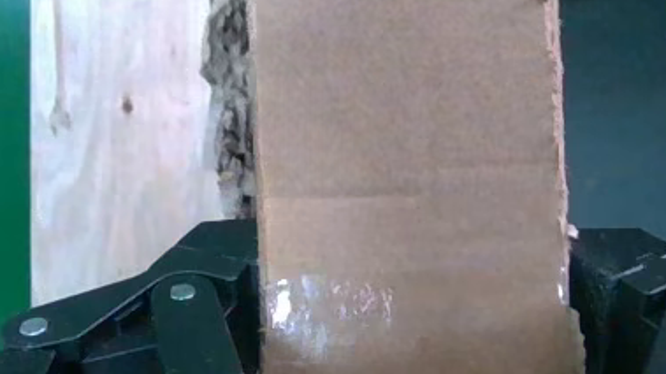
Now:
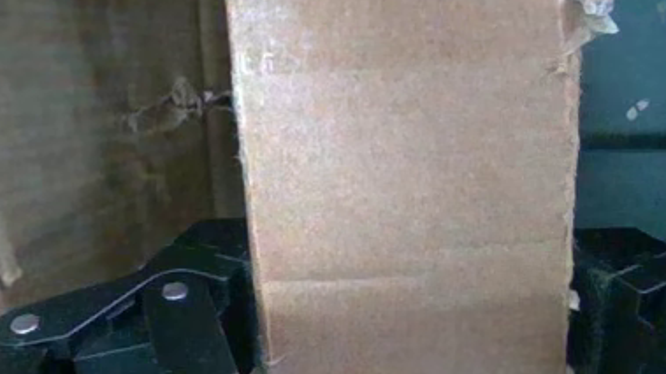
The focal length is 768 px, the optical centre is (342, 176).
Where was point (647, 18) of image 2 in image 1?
[579, 199]
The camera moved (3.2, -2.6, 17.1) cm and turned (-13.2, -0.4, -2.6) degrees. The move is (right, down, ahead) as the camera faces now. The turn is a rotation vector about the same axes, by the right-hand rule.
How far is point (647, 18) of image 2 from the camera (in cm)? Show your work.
Same point in image 1: (579, 199)
Lens distortion: small
Corrected for the turn = (579, 199) rotated by (13.2, 0.4, 2.6) degrees = (592, 31)
Disparity in x = 592 − 647 = -55 px
Pixels from centre = 592 − 342 = 250 px
Depth = (focal length × move right − pixels from centre × move ahead) ÷ disparity = (768 × 3.2 − 250 × 17.1) ÷ (-55) = (2457.6 − 4275) ÷ (-55) = -1817.4 ÷ (-55) = 33.0 cm
